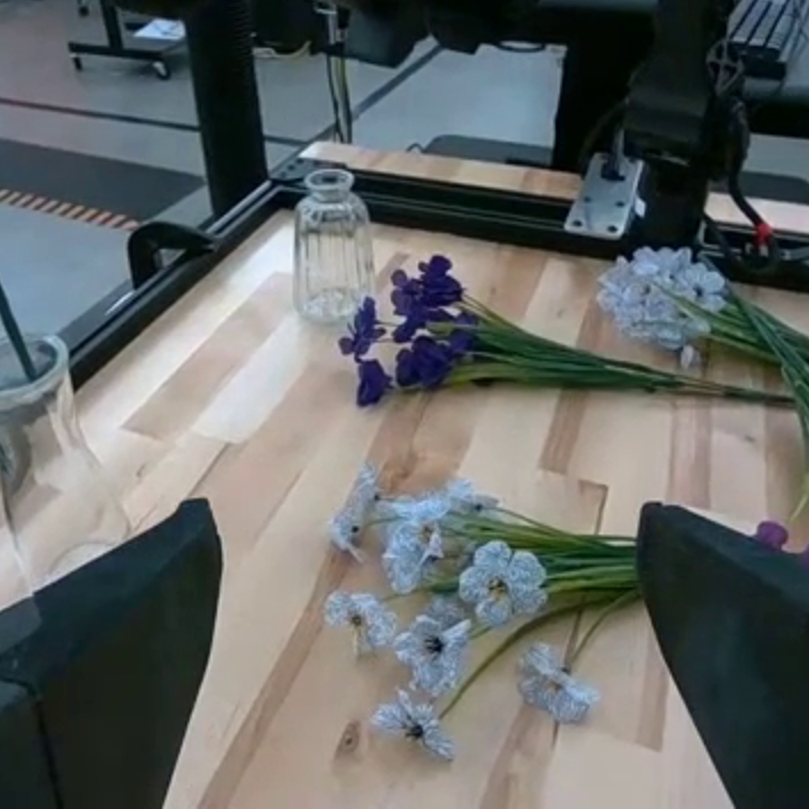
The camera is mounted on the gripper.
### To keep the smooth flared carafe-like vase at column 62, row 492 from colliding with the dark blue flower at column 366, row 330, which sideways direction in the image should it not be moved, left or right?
right

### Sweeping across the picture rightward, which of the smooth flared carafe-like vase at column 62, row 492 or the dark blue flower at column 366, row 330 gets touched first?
the smooth flared carafe-like vase

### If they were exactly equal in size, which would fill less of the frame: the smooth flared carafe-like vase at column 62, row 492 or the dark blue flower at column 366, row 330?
the dark blue flower

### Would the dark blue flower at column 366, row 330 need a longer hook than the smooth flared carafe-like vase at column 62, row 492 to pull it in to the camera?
yes

